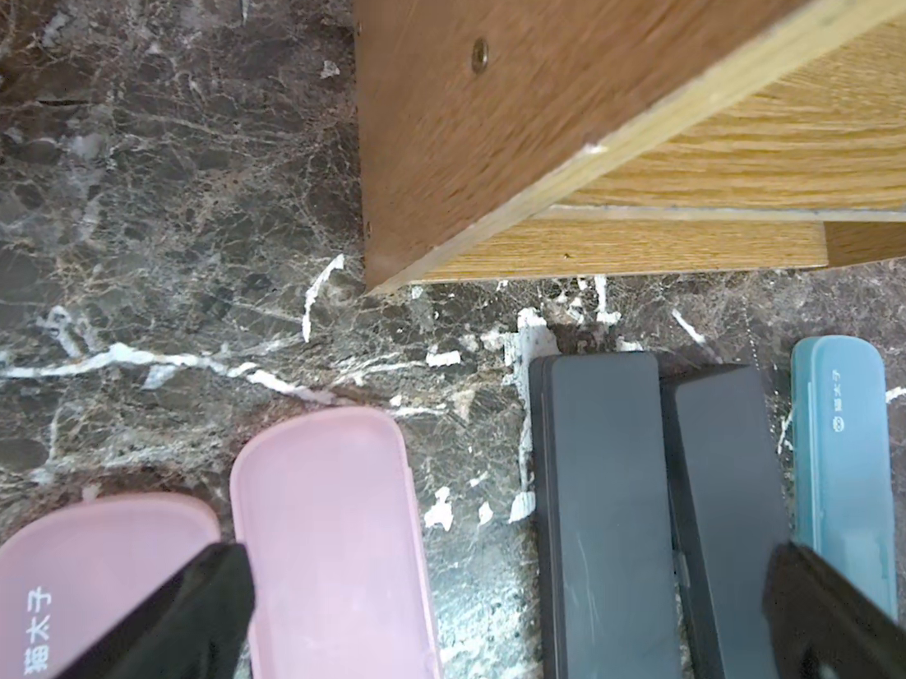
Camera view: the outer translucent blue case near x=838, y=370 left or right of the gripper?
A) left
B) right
B
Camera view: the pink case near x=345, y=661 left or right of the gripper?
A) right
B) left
B
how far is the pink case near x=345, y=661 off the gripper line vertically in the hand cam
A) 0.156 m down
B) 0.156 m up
A
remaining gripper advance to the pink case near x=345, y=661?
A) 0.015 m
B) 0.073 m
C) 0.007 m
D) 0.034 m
B
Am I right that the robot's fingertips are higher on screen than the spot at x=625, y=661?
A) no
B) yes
B
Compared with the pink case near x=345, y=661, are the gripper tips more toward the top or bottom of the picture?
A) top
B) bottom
A
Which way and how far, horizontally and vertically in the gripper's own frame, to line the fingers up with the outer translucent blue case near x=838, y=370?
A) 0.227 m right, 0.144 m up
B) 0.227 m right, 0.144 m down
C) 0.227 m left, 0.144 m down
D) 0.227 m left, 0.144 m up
B
